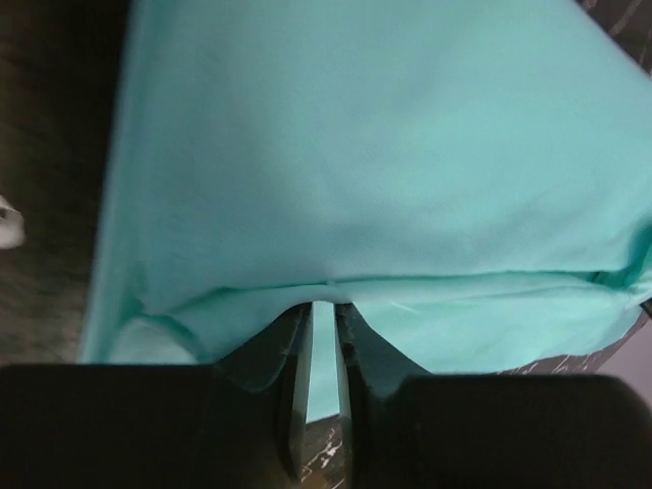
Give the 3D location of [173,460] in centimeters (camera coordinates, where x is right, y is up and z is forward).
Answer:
(-1.3, -1.8, 3.4)

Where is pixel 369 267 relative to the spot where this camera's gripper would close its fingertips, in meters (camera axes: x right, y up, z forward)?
(0.019, 0.011, 0.016)

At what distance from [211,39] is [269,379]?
0.249 feet

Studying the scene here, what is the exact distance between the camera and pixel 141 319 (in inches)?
4.78

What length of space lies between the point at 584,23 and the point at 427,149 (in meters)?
0.075

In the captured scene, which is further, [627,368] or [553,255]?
[627,368]

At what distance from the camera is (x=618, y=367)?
2.412 feet

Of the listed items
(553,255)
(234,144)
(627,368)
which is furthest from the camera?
(627,368)

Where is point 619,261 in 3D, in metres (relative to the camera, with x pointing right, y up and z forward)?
(0.222, -0.010, 0.299)

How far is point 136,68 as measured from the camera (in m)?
0.085

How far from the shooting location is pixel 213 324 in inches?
5.12

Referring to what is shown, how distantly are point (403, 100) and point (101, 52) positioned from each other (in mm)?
88

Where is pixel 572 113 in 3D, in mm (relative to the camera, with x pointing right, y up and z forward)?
(113, 62, 181)

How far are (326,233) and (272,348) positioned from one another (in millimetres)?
61

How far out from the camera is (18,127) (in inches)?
3.16

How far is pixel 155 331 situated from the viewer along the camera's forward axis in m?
0.124

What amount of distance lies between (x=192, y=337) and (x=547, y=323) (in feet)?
0.913

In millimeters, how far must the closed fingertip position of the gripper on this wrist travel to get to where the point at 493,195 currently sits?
98

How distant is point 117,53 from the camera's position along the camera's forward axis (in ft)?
0.267

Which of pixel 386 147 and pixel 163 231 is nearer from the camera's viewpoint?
pixel 163 231

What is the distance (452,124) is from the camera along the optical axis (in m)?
0.148

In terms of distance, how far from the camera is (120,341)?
0.398ft

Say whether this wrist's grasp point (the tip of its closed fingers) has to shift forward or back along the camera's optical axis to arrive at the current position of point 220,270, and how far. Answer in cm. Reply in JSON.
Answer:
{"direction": "back", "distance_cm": 2.2}

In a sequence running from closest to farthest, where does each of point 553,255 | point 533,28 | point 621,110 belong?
point 533,28
point 621,110
point 553,255

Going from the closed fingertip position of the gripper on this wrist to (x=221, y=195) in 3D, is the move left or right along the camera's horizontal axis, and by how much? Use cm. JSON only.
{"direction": "left", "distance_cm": 2.9}

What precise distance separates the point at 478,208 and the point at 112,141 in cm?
15.1

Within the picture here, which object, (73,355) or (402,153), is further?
(402,153)
